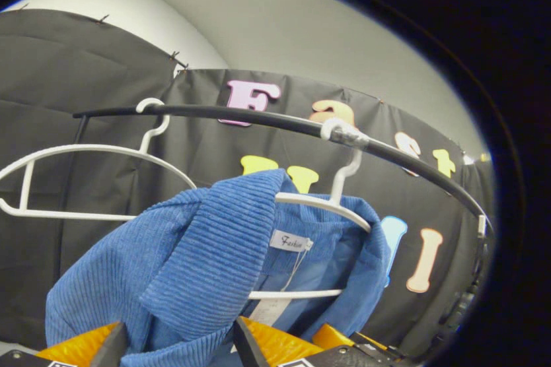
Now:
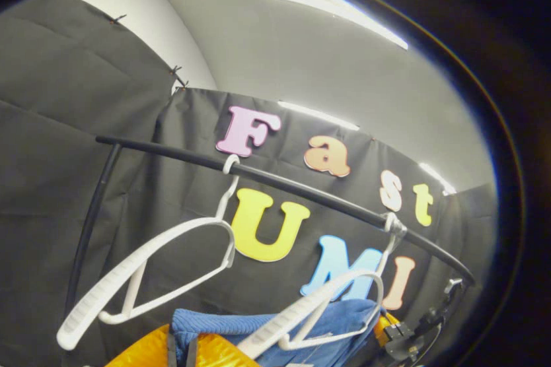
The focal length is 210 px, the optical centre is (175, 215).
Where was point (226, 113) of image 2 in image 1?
[226, 87]
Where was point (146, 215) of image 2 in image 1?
[155, 188]
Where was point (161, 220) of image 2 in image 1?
[169, 191]
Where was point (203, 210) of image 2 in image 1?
[207, 179]
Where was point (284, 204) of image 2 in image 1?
[290, 169]
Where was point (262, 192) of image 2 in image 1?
[267, 158]
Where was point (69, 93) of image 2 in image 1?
[70, 88]
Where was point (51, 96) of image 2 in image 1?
[53, 92]
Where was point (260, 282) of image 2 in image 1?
hidden
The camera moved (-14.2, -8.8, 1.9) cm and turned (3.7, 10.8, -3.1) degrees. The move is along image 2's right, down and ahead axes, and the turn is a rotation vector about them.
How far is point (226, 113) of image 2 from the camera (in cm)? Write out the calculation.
In image 1: (226, 87)
Lens distortion: too large to triangulate
Estimated depth ≈ 99.9 cm
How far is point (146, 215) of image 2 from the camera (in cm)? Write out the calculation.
In image 1: (155, 188)
Lens distortion: small
Without the rotation = (155, 188) rotated by (-3.7, -10.8, 3.1) degrees = (115, 199)
Parallax in x = 115 - 146 = -31 px
Pixels from centre = 115 - 175 = -60 px
Depth = (focal length * move right - pixels from centre * move ahead) / parallax = (210 * (-14.2) - (-60) * 1.9) / (-31) = (-2982 - (-114)) / (-31) = -2868 / (-31) = 92.5 cm
